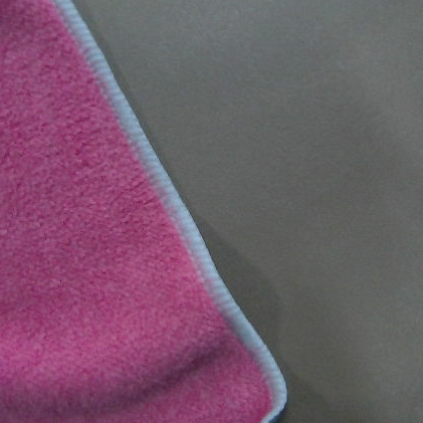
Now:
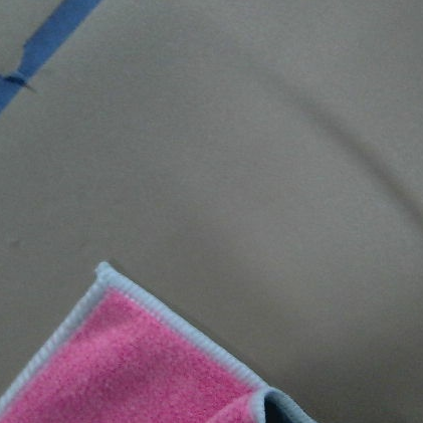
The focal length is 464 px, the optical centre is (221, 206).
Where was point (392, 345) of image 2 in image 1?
[321, 306]
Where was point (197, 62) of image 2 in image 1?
out of view
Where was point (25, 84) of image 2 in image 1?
out of view
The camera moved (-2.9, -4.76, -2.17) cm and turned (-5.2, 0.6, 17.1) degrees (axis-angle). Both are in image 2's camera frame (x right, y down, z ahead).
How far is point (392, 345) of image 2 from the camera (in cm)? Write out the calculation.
Same point in image 1: (321, 306)
Lens distortion: small
With the camera's turn undone = (321, 306) rotated by (5.2, -0.6, -17.1) degrees = (333, 231)
Disparity in y = 231 − 345 = -114 px
Pixels from centre = 231 − 206 = 25 px
Depth = (focal length × move down − pixels from centre × move ahead) ÷ disparity = (464 × (-4.76) − 25 × (-2.17)) ÷ (-114) = (-2208.64 − (-54.25)) ÷ (-114) = -2154.39 ÷ (-114) = 18.9 cm
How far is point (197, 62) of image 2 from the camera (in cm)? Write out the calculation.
Same point in image 1: out of view, so can't triangulate
Depth by eye ≈ 17.5 cm
